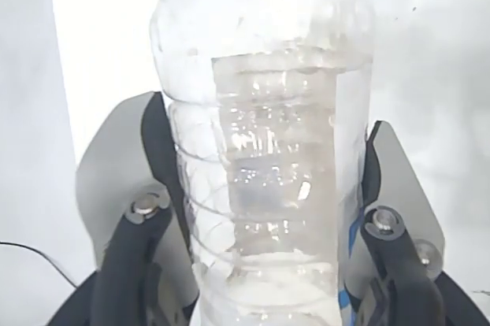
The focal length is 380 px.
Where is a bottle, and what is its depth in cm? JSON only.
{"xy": [261, 31], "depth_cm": 8.9}
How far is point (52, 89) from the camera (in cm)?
113.7
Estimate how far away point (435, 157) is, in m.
0.247
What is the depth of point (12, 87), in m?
1.188
